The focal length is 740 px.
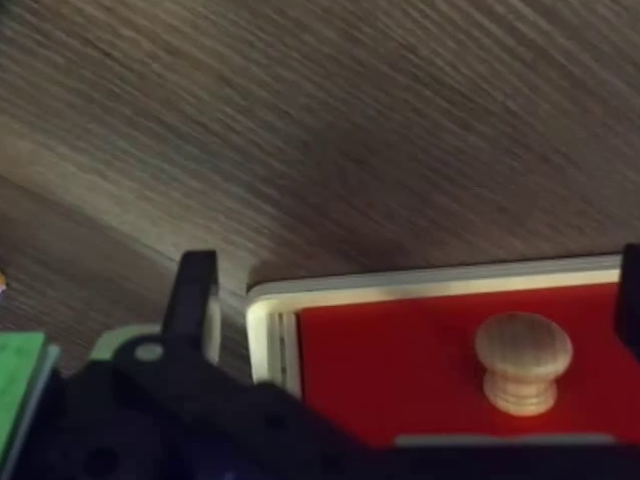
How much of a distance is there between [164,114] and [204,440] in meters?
0.144

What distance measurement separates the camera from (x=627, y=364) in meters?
0.217

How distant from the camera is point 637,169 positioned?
235 millimetres

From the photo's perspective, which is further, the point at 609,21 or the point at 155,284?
the point at 155,284

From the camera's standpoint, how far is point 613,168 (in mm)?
235

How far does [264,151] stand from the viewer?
0.742 feet

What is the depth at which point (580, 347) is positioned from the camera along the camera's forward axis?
0.224 meters

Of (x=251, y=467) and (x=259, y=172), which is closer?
(x=251, y=467)

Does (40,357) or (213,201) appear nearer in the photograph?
(40,357)

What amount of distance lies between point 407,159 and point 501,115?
0.031m

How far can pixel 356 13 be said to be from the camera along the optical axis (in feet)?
0.673

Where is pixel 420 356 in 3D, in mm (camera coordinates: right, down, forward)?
(30, 35, 226)

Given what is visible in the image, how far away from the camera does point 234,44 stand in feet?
0.684

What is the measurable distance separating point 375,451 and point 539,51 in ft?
0.523

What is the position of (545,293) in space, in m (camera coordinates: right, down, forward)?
(0.074, 0.017, 0.245)

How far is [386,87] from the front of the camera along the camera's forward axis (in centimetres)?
21.7

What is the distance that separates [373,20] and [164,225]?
9.3 centimetres

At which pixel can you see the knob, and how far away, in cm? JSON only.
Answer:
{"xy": [523, 350], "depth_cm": 20.2}
